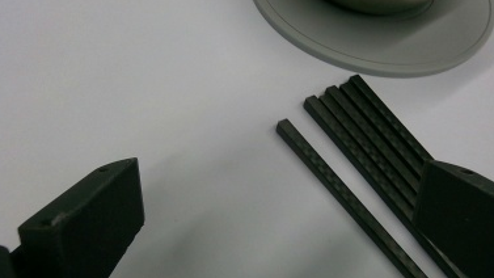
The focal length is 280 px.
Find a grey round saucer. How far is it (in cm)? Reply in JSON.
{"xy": [381, 54], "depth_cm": 15.5}
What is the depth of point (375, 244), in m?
0.115
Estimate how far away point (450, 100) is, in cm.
14.9
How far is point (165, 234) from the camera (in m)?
0.112
